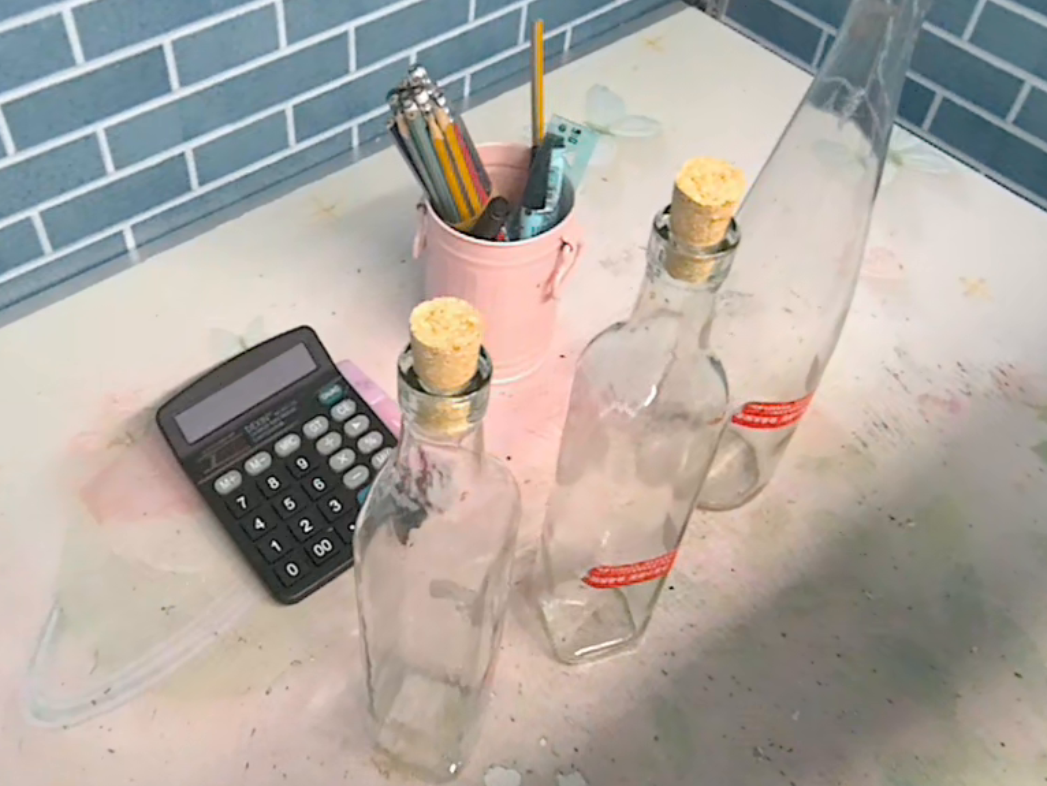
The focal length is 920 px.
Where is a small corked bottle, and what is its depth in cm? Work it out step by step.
Pixel: (444, 502)
Endpoints: (357, 525), (512, 548)
Apparent size = √((512 - 357)² + (548 - 525)²) = 157 px
True size ≈ 5.9 cm
Distance from the camera = focal length · true size / apparent size = 920 · 5.9 / 157 = 34.6 cm
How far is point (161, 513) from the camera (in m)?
0.570
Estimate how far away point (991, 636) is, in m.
0.518
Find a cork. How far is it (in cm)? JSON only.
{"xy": [444, 319], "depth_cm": 28.2}
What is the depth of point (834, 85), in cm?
38.6
